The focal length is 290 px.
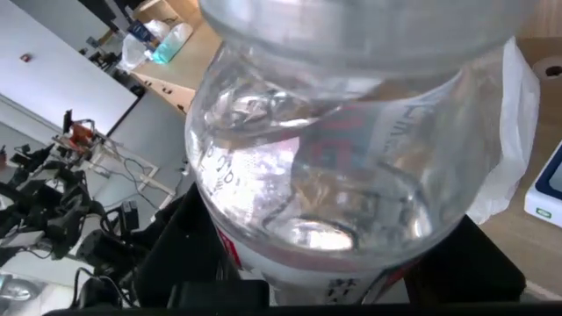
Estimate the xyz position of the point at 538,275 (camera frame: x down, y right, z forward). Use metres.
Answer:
(0.167, 0.368, 0.412)

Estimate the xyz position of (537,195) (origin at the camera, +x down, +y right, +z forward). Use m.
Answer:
(0.053, 0.367, 0.412)

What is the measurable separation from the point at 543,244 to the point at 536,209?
56 millimetres

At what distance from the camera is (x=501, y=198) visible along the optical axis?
1.402 feet

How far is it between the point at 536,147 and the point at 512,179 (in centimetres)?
11.0

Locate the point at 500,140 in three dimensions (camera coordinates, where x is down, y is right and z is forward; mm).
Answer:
(-29, 372, 486)

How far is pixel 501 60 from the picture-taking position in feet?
1.549

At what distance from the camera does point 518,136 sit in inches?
17.65

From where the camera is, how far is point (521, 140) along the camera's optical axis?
44.6 centimetres

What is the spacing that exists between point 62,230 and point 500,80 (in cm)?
118.4

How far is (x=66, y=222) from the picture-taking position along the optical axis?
0.930 metres

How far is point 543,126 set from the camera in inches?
19.69

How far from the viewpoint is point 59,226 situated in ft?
2.954

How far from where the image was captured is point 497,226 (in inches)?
18.48

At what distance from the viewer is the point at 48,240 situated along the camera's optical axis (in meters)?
0.845

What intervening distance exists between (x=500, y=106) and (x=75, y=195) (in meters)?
1.325
